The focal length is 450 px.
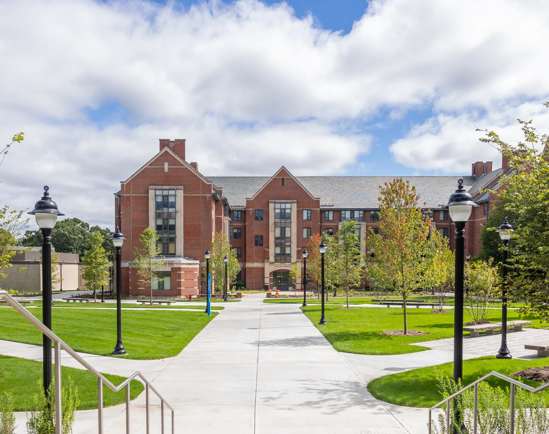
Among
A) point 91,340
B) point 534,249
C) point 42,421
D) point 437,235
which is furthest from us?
point 437,235

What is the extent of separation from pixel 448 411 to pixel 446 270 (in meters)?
27.2

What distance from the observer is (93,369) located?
4.00 metres

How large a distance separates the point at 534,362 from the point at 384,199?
31.9 ft

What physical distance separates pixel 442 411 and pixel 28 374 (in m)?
10.2

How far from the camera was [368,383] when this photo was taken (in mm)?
11492

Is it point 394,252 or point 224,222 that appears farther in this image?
point 224,222

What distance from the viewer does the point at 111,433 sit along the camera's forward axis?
793 centimetres

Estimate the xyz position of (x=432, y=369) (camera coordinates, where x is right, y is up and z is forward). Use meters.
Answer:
(4.43, -4.26, 12.66)

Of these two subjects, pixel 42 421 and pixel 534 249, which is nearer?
pixel 42 421

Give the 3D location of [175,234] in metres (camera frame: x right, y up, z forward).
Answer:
(-11.72, -2.09, 53.41)

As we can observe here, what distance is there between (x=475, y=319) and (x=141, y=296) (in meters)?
37.3

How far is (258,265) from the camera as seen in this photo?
219ft

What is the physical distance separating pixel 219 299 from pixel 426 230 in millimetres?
31390

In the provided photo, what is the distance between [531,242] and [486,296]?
1413cm

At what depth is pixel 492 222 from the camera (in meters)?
53.4

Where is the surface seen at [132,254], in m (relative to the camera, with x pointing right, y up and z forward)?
(-16.49, -4.31, 52.38)

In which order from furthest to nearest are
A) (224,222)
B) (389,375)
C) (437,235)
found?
1. (224,222)
2. (437,235)
3. (389,375)

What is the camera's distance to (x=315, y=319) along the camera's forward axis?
87.8 ft

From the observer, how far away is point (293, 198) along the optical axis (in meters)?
66.6

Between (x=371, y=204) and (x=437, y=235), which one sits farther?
(x=371, y=204)

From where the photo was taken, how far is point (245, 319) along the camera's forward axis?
88.9 feet

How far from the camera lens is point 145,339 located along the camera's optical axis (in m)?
18.7
